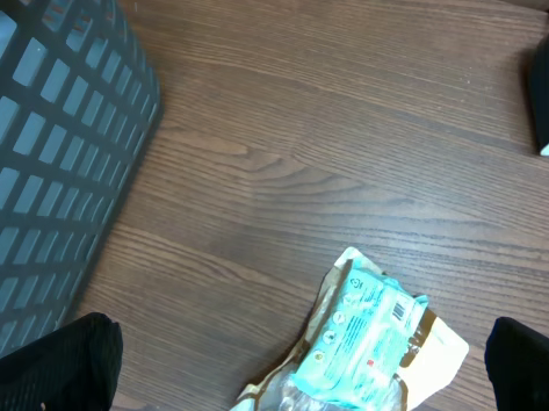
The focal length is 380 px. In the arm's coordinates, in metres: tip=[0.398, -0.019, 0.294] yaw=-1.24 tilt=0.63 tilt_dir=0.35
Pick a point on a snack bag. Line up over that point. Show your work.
Snack bag: pixel (378, 353)
Where the gripper would land: (299, 286)
Error right in the image ≈ 0.071 m
Error up in the image ≈ -0.056 m
Image right, in the arm's axes = (cos(yaw), sin(yaw)) = (cos(-1.24), sin(-1.24)) = (0.325, -0.946)
Image up, in the arm's axes = (-sin(yaw), cos(yaw)) = (0.946, 0.325)
Move = error right × image right + error up × image up = 0.071 × (0.325, -0.946) + (-0.056) × (0.946, 0.325) = (-0.030, -0.085) m
New position = tip + move = (0.398, -0.019) + (-0.030, -0.085) = (0.368, -0.104) m
Length of the move = √((-0.030)² + (-0.085)²) = 0.090 m
Lined up to begin with (within 0.02 m)? 0.090 ≥ 0.02, so no
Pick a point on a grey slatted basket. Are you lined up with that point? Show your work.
Grey slatted basket: pixel (43, 108)
Where the gripper would land: (299, 286)
Error right in the image ≈ -0.159 m
Error up in the image ≈ 0.113 m
Image right, in the arm's axes = (cos(yaw), sin(yaw)) = (cos(-1.24), sin(-1.24)) = (0.325, -0.946)
Image up, in the arm's axes = (-sin(yaw), cos(yaw)) = (0.946, 0.325)
Move = error right × image right + error up × image up = -0.159 × (0.325, -0.946) + 0.113 × (0.946, 0.325) = (0.055, 0.187) m
New position = tip + move = (0.398, -0.019) + (0.055, 0.187) = (0.453, 0.168) m
Length of the move = √(0.055² + 0.187²) = 0.195 m
Lined up (within 0.02 m)? 0.195 ≥ 0.02, so no
